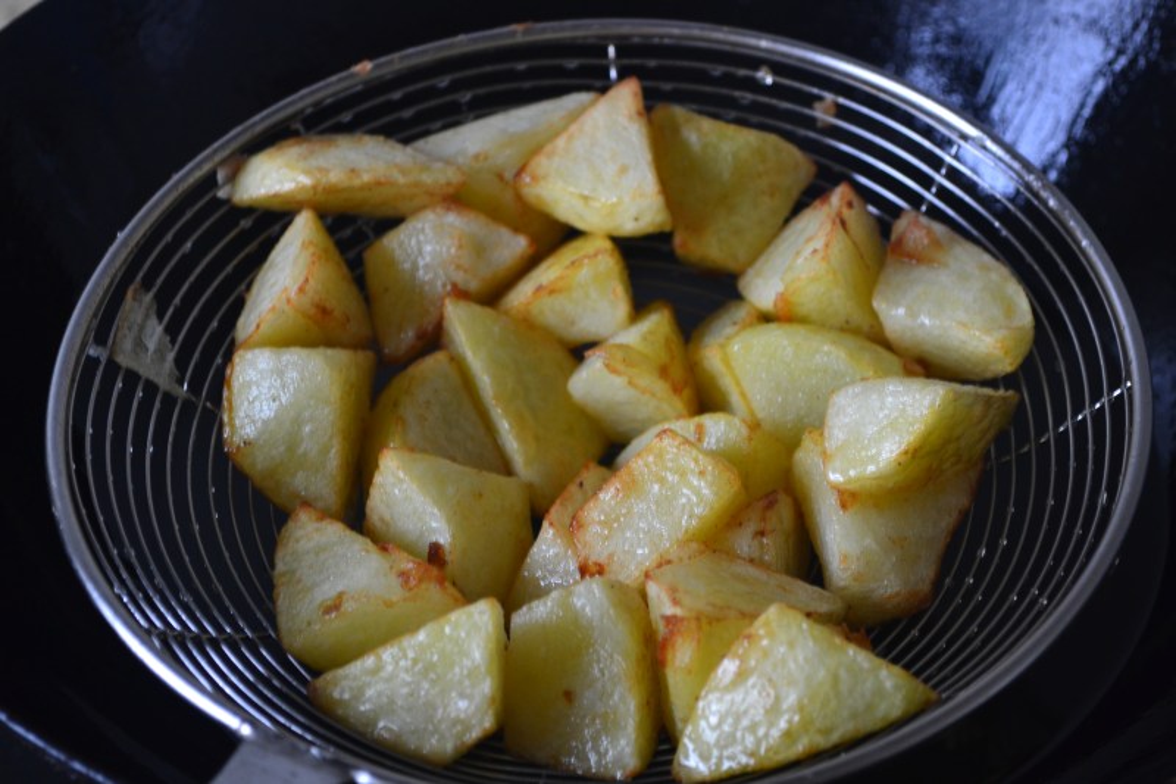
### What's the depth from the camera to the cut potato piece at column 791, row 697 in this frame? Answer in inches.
14.0 in

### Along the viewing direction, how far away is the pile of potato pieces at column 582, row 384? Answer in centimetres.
42.6 cm

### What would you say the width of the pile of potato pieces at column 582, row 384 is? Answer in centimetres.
16.0 cm

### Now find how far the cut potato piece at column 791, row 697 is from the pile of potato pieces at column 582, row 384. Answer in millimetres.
97 mm

